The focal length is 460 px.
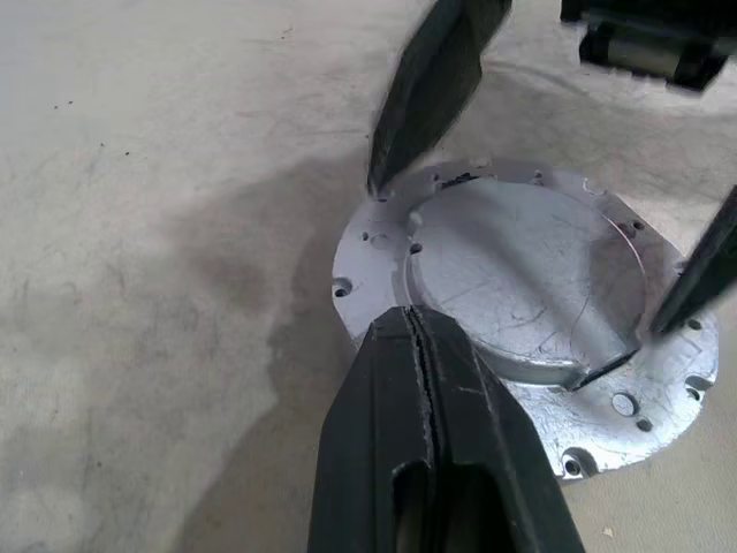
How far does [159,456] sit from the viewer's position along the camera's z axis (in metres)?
0.116

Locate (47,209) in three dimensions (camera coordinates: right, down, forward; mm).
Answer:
(-119, -26, 168)

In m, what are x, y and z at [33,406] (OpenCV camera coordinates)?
(-0.091, 0.035, 0.123)

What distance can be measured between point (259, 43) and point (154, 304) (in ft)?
0.545

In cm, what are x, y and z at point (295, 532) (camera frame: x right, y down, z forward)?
(-1.7, 5.9, 10.6)

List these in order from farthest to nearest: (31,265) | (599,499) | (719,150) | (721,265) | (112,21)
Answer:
1. (112,21)
2. (719,150)
3. (31,265)
4. (599,499)
5. (721,265)

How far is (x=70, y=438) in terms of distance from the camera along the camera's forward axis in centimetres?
11.8

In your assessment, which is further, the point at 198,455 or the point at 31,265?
the point at 31,265

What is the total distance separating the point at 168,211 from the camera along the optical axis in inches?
6.57

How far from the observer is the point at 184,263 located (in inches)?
6.01

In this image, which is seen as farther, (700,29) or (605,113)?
(605,113)

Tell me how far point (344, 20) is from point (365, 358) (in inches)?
9.51

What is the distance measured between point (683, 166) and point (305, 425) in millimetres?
185

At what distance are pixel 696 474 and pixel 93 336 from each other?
0.558 ft

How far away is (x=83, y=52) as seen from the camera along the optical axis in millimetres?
234

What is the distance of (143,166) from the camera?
18.2cm

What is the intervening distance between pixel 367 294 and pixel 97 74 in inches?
7.86

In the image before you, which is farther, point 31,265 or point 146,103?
point 146,103

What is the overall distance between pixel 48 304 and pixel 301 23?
0.199 metres

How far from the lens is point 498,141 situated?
19.5cm

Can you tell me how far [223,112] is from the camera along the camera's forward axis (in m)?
0.204

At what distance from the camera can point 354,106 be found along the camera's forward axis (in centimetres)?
20.7

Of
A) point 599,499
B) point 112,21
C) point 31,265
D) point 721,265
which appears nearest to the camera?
point 721,265
